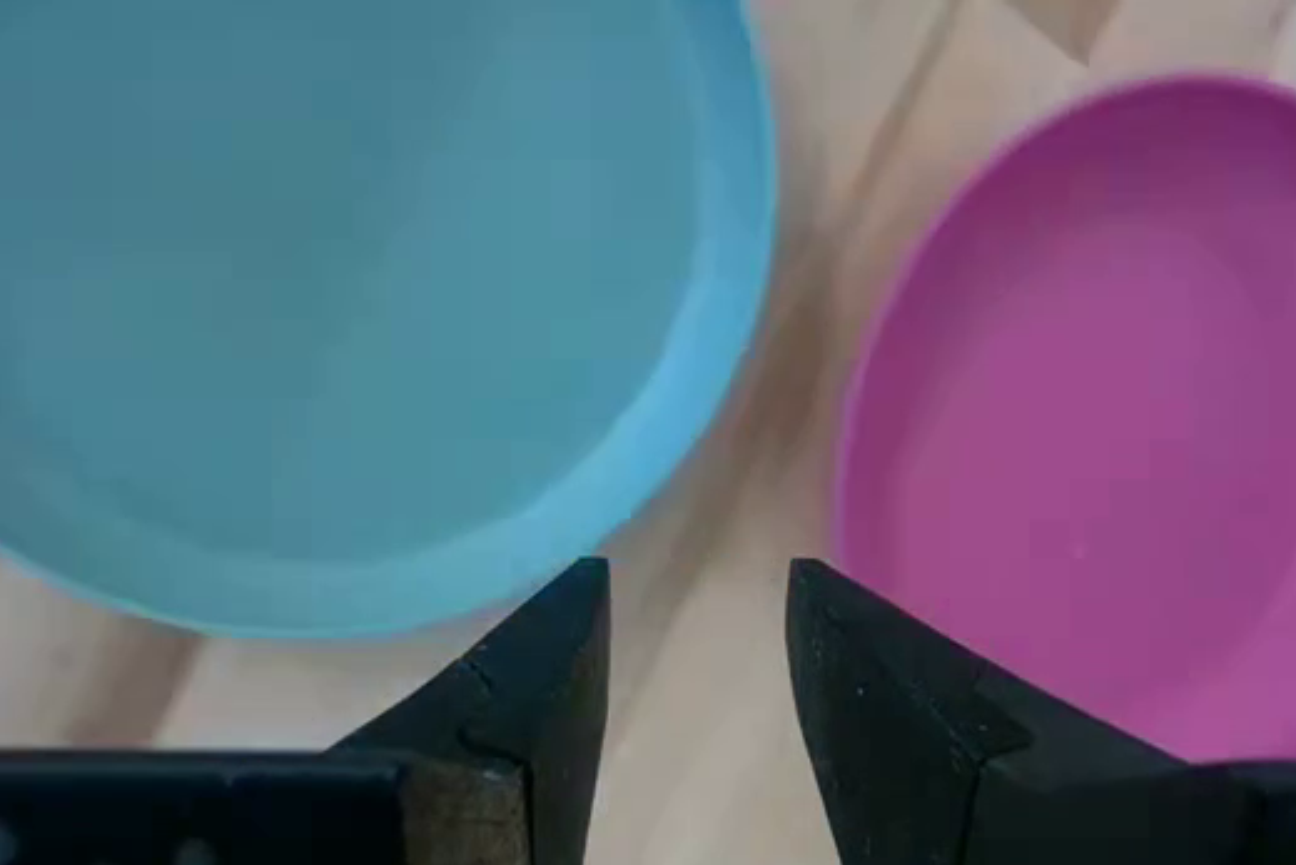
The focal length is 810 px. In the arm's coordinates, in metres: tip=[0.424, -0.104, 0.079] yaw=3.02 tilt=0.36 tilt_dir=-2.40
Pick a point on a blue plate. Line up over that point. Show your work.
Blue plate: pixel (300, 265)
Where the gripper would land: (605, 516)
Gap right in the image ≈ -0.063 m
Gap up in the image ≈ 0.055 m
Image right, in the arm's axes = (cos(yaw), sin(yaw)) = (cos(3.02), sin(3.02)) = (-0.993, 0.121)
Image up, in the arm's axes = (-sin(yaw), cos(yaw)) = (-0.121, -0.993)
Move = gap right × image right + gap up × image up = -0.063 × (-0.993, 0.121) + 0.055 × (-0.121, -0.993) = (0.056, -0.062) m
New position = tip + move = (0.424, -0.104) + (0.056, -0.062) = (0.480, -0.166) m
Distance to move = √(0.056² + (-0.062)²) = 0.084 m
Lined up before moving (within 0.02 m)? 0.084 ≥ 0.02, so no
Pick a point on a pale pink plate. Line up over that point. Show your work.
Pale pink plate: pixel (1132, 502)
Where the gripper would land: (605, 516)
Gap right in the image ≈ 0.158 m
Gap up in the image ≈ -0.004 m
Image right, in the arm's axes = (cos(yaw), sin(yaw)) = (cos(3.02), sin(3.02)) = (-0.993, 0.121)
Image up, in the arm's axes = (-sin(yaw), cos(yaw)) = (-0.121, -0.993)
Move = gap right × image right + gap up × image up = 0.158 × (-0.993, 0.121) + (-0.004) × (-0.121, -0.993) = (-0.156, 0.023) m
New position = tip + move = (0.424, -0.104) + (-0.156, 0.023) = (0.268, -0.081) m
Distance to move = √((-0.156)² + 0.023²) = 0.158 m
Lined up before moving (within 0.02 m)? 0.158 ≥ 0.02, so no
